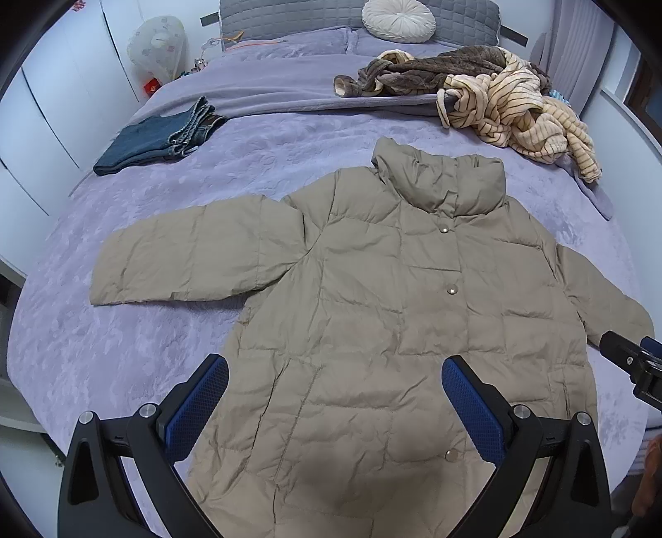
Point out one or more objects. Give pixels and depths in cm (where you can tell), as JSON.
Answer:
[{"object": "purple bed", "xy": [123, 352], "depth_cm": 28.1}, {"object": "round white cushion", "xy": [396, 18]}, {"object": "tan quilted puffer jacket", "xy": [372, 298], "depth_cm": 30.2}]

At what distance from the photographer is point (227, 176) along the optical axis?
41.7 centimetres

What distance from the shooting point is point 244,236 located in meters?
0.332

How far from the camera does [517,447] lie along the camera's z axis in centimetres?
4.7

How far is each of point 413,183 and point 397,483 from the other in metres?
0.380

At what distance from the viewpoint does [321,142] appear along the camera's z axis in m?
0.449

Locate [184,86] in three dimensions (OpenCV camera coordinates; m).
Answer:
(-0.586, -0.776, 0.652)

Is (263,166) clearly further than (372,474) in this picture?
Yes

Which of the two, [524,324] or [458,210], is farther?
[458,210]

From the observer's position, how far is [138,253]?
32.6cm

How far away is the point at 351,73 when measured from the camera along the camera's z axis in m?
0.602

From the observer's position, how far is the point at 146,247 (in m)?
0.330

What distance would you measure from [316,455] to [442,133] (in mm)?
656

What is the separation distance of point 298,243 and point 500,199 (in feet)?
1.072

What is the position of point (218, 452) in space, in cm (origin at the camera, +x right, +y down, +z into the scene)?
(-13.0, 19.3, 22.1)

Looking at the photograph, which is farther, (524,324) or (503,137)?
(503,137)

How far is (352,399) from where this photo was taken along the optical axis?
243 millimetres

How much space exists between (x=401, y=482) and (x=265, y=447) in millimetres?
148
